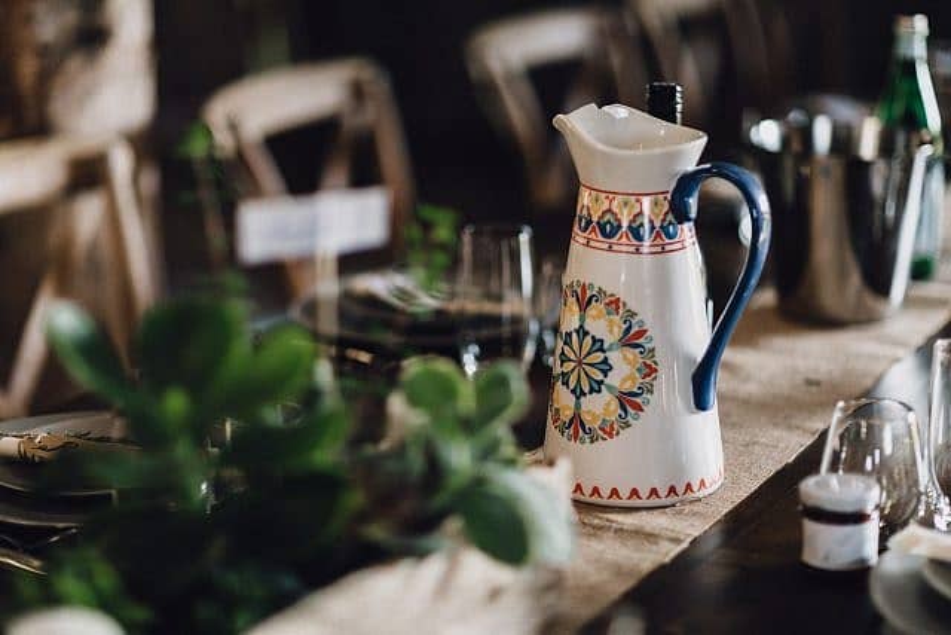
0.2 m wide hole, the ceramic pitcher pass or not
Yes.
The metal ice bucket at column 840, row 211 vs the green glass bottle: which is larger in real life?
The green glass bottle.
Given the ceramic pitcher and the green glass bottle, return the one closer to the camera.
The ceramic pitcher.
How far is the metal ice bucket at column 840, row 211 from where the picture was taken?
2.05 m.
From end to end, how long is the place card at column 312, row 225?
0.16 m.
